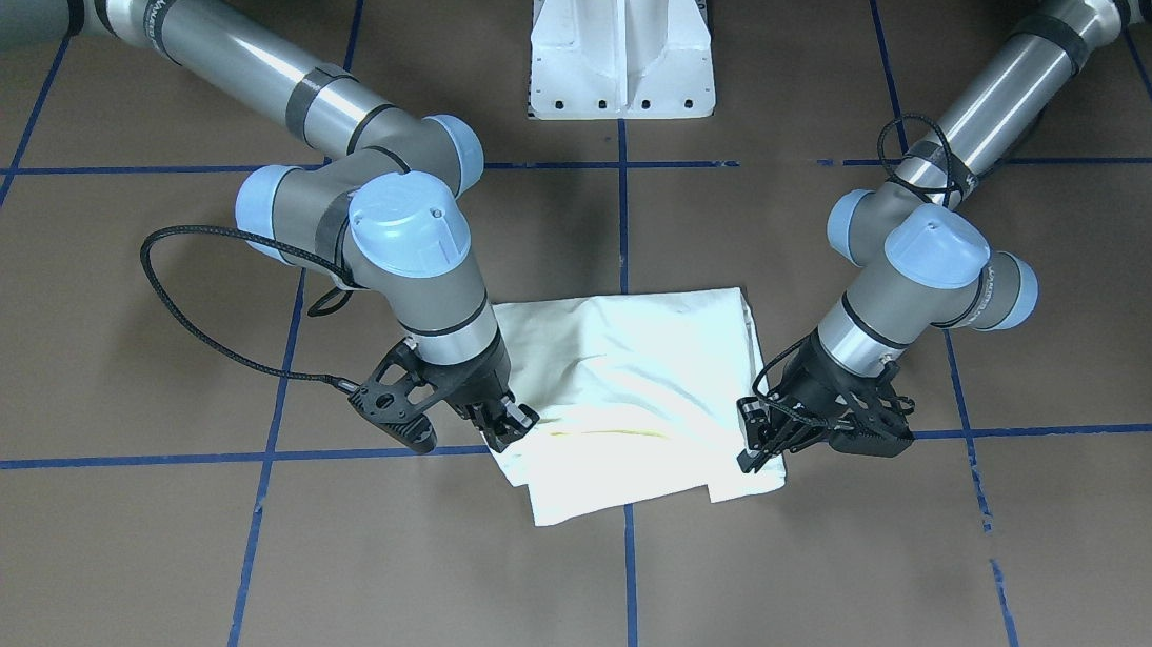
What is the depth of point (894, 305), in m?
0.616
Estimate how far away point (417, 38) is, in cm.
107.7
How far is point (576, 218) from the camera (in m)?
0.958
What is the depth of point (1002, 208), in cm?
100.3
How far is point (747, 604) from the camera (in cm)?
76.7
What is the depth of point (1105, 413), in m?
0.877
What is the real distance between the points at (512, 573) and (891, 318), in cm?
47.1
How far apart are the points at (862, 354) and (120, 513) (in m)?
0.793
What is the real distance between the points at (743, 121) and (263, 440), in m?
0.739
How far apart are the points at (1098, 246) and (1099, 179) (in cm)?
11.8
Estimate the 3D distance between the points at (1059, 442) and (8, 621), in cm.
113.7
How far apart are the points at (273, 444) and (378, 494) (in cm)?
13.9
